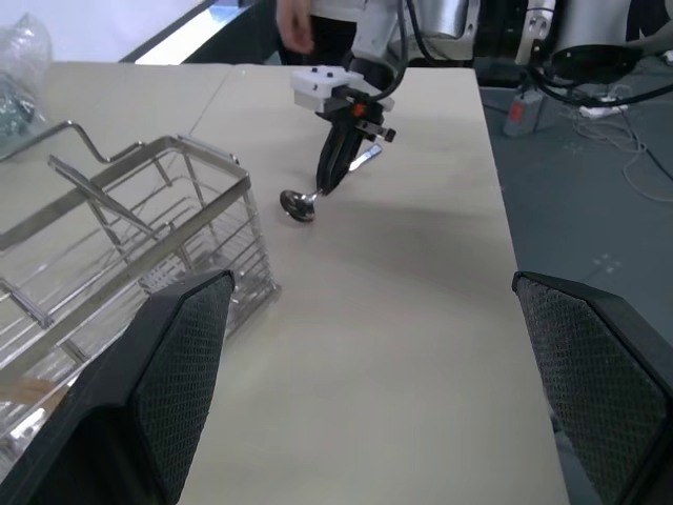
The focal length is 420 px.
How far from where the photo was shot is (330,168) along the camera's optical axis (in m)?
0.416

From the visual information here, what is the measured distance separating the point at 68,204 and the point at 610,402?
0.937ft

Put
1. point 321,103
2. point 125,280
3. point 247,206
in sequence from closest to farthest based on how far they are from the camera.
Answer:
point 125,280
point 247,206
point 321,103

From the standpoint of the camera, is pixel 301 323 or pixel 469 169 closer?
pixel 301 323

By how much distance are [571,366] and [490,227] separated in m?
0.343

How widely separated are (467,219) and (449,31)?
0.171 metres

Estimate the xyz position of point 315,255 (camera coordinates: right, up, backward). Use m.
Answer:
(-0.018, 0.000, -0.385)

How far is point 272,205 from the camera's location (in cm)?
43.1

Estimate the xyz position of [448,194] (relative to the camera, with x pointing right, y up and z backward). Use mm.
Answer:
(119, 64, -438)

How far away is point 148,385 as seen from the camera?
0.061 meters

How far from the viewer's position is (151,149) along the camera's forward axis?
286 millimetres

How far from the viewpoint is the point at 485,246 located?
0.386m

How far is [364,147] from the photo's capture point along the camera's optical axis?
495 millimetres

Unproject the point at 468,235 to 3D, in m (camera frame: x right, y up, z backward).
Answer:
(0.126, 0.019, -0.396)

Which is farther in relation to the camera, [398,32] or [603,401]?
[398,32]

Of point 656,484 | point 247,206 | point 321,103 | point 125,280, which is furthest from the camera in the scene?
point 321,103

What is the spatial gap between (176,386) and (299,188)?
0.389 metres

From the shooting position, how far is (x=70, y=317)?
0.193 metres

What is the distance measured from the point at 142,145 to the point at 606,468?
0.974 ft

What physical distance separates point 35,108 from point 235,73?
283 mm

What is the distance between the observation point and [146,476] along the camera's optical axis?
0.206 feet

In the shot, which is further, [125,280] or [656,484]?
[125,280]

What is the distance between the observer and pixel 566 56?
303 millimetres
